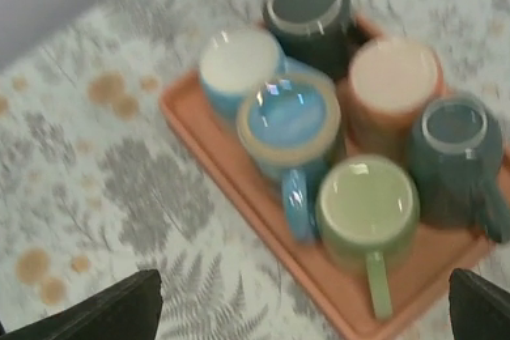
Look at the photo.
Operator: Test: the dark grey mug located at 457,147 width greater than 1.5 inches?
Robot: yes
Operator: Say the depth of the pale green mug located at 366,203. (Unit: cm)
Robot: I'd say 40 centimetres.
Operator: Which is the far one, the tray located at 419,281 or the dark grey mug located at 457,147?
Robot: The tray sits farther back.
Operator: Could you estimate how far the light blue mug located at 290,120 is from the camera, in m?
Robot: Somewhere near 0.40 metres.
